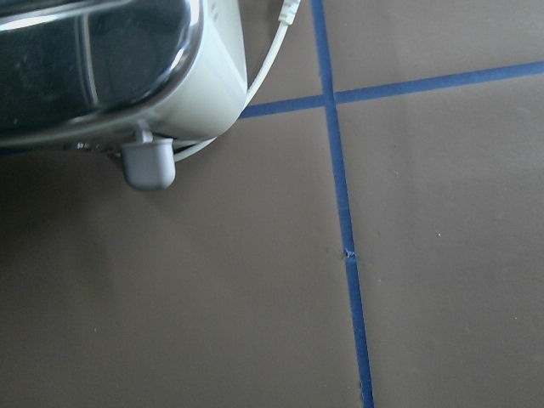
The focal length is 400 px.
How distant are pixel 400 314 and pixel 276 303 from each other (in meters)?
0.109

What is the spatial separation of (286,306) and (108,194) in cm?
18.6

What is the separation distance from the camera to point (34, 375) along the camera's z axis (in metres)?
0.368

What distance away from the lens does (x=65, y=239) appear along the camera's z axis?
0.355 metres

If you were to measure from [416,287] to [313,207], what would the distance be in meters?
0.113

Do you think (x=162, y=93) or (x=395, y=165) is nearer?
(x=162, y=93)

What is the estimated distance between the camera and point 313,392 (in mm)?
355

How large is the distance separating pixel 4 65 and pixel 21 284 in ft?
0.886

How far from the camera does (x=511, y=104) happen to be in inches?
12.79

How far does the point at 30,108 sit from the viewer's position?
16.2 cm

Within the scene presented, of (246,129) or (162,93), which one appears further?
(246,129)

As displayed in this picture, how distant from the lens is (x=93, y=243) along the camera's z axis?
1.161ft

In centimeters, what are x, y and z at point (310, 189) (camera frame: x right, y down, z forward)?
(3.3, -1.5, 34.0)

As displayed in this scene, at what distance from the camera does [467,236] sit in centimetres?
33.7

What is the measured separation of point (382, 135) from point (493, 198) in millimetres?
108

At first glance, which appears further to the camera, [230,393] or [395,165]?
[230,393]

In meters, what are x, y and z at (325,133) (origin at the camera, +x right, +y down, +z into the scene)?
(0.045, -0.062, 0.335)

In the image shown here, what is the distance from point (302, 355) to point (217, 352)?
0.251 ft

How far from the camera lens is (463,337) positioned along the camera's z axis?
13.55 inches

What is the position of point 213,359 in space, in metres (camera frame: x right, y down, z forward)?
(-0.053, 0.139, 0.358)

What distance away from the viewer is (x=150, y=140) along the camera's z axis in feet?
0.689
